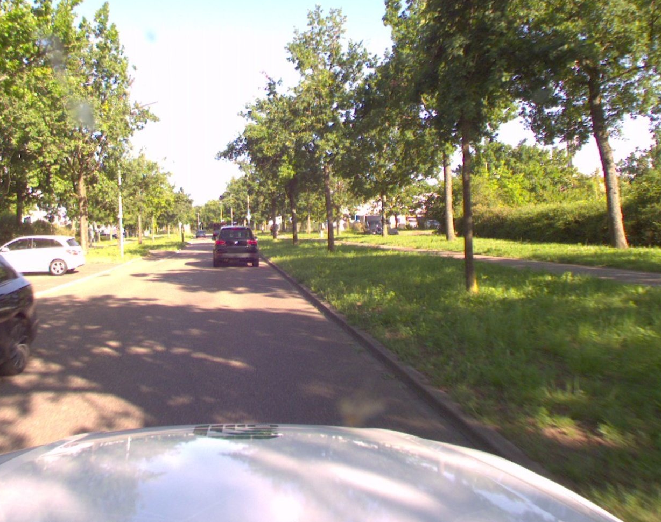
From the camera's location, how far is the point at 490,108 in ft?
37.5

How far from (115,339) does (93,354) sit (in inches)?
37.9

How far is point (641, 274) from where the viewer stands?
41.3 ft

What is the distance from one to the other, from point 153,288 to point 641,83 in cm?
1481

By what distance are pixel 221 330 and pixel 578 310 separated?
5.03 meters

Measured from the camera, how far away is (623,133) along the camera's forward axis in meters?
17.9

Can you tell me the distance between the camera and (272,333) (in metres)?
7.70

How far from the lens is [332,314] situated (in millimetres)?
9204

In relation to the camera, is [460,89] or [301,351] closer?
[301,351]

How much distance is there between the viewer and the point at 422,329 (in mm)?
6914

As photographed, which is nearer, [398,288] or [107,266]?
[398,288]

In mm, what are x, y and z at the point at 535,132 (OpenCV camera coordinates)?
(7469, -4860, 21506)

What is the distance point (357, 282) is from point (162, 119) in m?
19.1

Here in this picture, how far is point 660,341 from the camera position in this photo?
6166mm

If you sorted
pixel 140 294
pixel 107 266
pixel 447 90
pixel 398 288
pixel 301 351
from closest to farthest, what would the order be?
pixel 301 351 → pixel 447 90 → pixel 398 288 → pixel 140 294 → pixel 107 266

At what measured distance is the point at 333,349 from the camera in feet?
22.4

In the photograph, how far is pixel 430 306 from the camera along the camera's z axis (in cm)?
863

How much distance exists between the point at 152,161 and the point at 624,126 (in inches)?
1402

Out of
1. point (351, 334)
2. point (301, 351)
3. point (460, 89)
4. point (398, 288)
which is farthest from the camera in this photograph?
point (398, 288)

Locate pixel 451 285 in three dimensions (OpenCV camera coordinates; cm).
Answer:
(219, 45, 1084)

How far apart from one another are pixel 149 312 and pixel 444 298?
5.19 meters

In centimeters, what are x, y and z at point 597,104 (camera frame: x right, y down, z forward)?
(797, -483, 1782)
